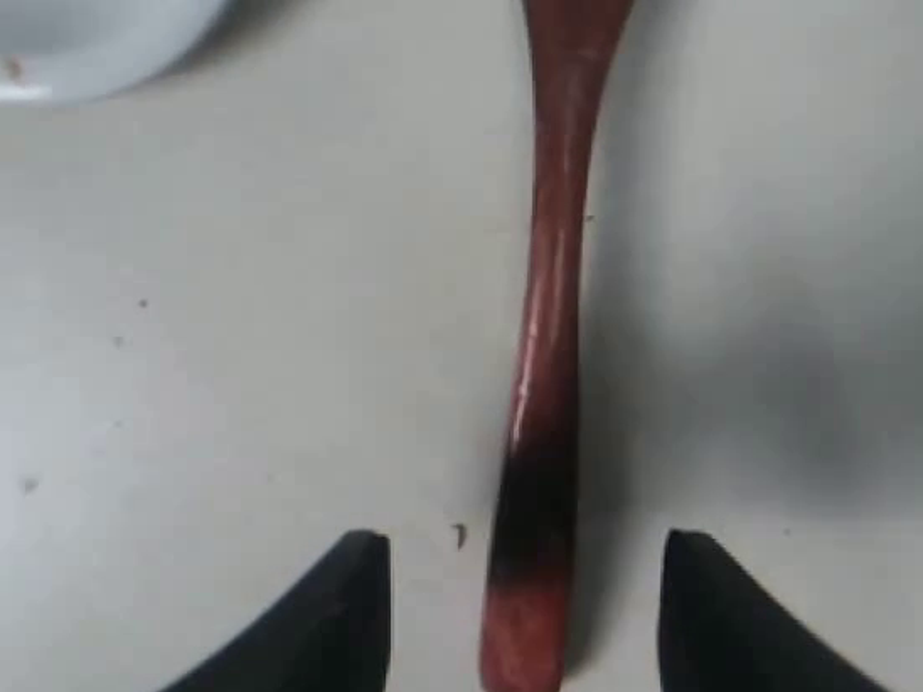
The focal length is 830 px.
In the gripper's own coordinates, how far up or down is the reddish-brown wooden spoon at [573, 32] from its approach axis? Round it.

Up 0.08 m

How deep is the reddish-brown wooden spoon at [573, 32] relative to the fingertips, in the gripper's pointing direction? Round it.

Around 0.03 m

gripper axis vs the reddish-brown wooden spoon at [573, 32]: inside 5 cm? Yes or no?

No

